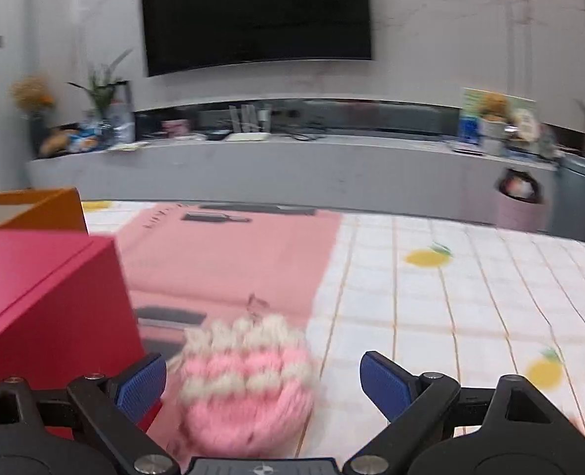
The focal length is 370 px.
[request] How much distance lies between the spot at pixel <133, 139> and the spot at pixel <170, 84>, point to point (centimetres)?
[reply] 40.7 centimetres.
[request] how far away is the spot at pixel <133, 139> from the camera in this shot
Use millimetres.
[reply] 2005 millimetres.
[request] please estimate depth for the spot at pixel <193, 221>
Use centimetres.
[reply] 49.4 centimetres.
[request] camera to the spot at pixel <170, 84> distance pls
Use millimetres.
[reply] 1860 millimetres.
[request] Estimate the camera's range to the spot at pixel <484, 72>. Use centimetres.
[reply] 147.5 centimetres.
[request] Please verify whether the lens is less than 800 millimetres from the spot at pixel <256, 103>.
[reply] No.
